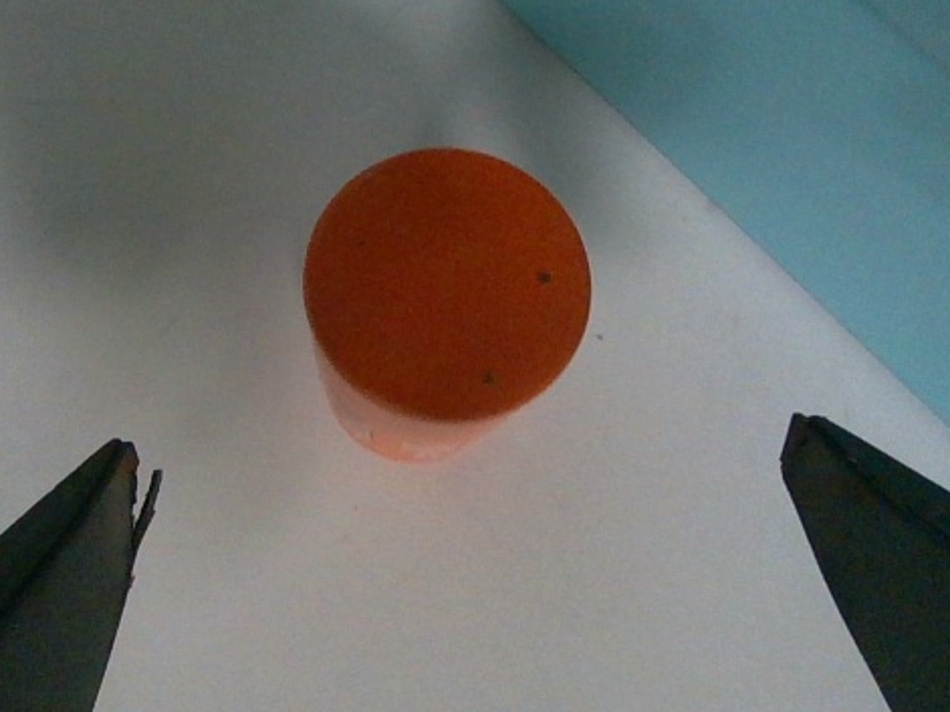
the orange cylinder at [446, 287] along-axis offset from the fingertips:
32 mm
